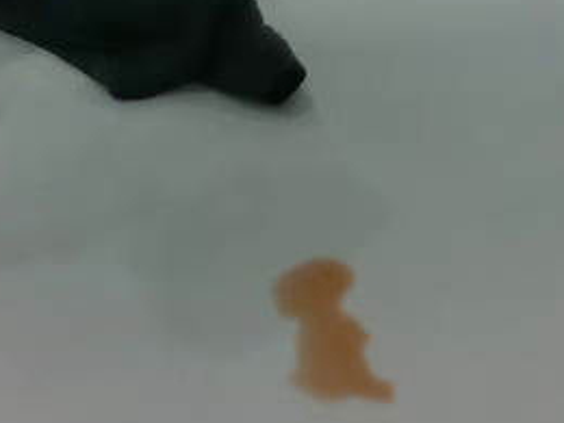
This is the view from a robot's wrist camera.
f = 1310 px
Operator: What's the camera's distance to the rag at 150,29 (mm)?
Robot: Around 510 mm.
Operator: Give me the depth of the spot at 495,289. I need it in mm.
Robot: Around 438 mm.
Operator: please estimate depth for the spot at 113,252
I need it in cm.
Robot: Around 44.3 cm.
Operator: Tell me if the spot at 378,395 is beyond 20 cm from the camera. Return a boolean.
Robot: True
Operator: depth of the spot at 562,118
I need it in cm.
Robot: Around 51.7 cm.
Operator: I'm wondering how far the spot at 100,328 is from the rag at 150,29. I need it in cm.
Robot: Around 14.4 cm.
